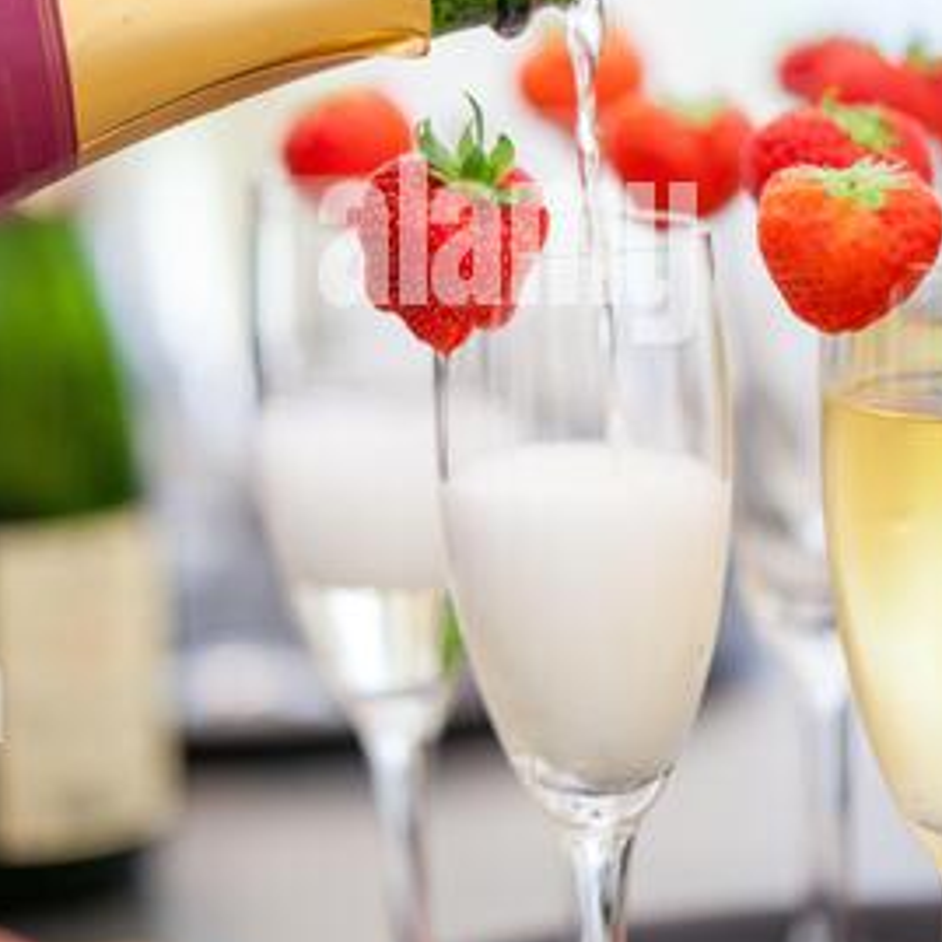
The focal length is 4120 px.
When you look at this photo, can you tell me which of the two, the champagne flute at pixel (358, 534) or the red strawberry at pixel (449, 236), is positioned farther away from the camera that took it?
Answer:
the champagne flute
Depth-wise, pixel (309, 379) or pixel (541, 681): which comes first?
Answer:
pixel (541, 681)
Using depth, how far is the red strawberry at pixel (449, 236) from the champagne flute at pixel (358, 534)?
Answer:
16.7 centimeters
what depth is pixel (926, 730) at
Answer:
71.4 centimeters
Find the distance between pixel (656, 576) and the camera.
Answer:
73.0 centimeters
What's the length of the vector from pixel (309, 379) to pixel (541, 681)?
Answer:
17.5 centimeters
